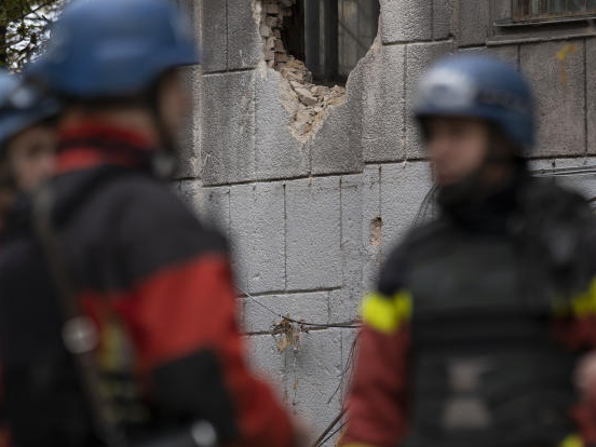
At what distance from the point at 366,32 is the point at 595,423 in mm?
15927

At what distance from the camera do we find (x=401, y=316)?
829cm

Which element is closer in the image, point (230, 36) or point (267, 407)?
point (267, 407)

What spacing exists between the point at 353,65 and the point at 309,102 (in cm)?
243

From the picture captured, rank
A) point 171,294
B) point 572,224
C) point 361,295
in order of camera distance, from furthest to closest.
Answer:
point 361,295
point 572,224
point 171,294

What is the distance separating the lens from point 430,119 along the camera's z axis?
8.33 meters

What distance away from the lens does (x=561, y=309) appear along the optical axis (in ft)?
25.8

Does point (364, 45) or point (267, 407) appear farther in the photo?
point (364, 45)

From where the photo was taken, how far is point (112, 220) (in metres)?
6.69

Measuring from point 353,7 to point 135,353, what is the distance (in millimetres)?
17027

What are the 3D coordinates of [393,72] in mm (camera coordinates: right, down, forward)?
(594, -937, 20296)

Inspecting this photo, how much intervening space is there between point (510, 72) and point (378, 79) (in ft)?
39.7

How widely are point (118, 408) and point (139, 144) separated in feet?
2.07

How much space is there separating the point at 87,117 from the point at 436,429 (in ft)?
4.58

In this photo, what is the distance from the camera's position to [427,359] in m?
8.03

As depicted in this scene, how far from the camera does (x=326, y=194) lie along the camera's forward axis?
20679 millimetres

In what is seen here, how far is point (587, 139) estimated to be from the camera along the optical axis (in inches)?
755

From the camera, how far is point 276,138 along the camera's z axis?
21.0 m

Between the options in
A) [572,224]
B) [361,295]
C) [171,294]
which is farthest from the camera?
[361,295]

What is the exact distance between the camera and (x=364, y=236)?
20.3 meters

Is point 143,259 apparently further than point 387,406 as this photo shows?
No

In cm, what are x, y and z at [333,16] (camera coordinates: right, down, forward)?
(25, -149, 2347)

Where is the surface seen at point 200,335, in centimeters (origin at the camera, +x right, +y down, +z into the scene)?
(-19, 22, 649)
